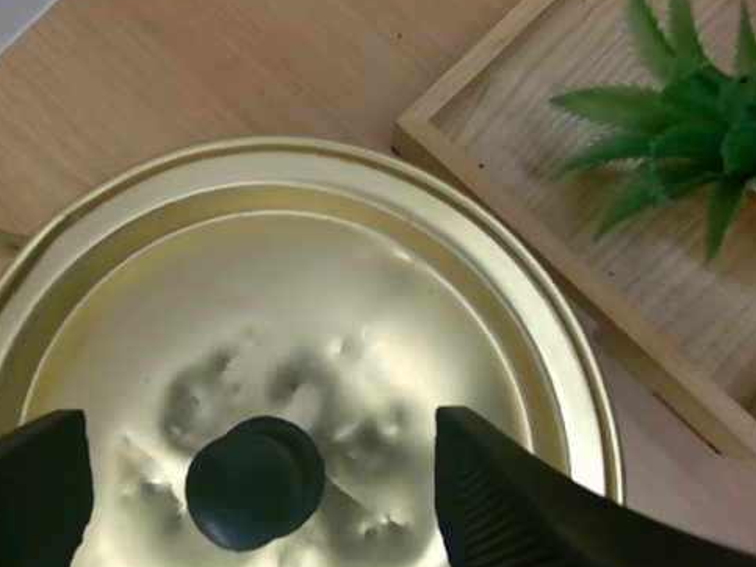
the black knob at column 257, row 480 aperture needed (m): 0.032
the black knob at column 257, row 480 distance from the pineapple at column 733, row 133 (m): 0.159
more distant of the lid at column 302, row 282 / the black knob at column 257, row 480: lid
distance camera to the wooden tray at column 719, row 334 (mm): 208
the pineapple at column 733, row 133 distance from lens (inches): 6.7
